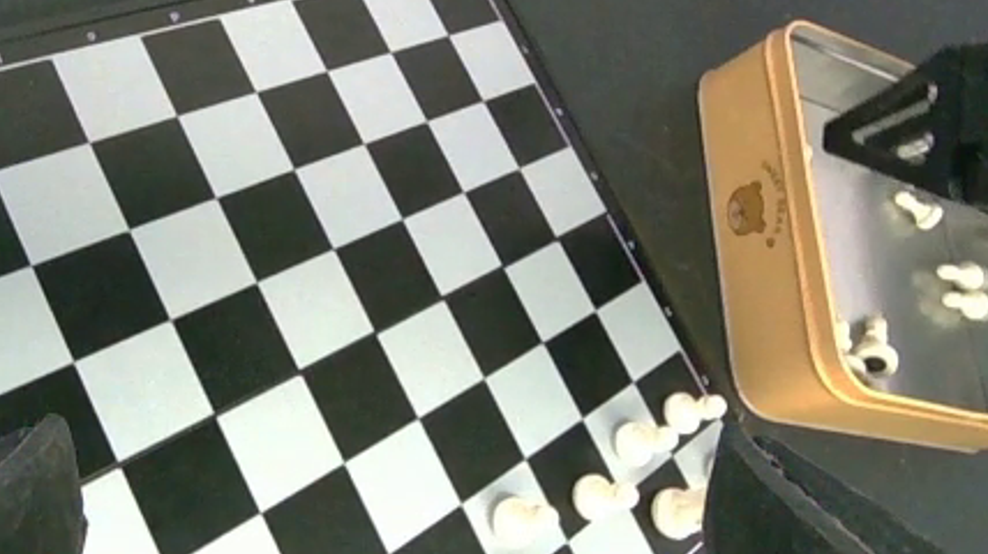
Q: fingertip offset to the white pawn seen at <601, 497> in gripper frame? Give it in metres. Just the number. Positive means right and up and forward.
=> 0.071, -0.171, 0.166
Do we move right or left to line up with the tan box seen at <816, 245>?
=> right
Left of the end effector or right of it, where's the board seen at <287, 231>?
=> left
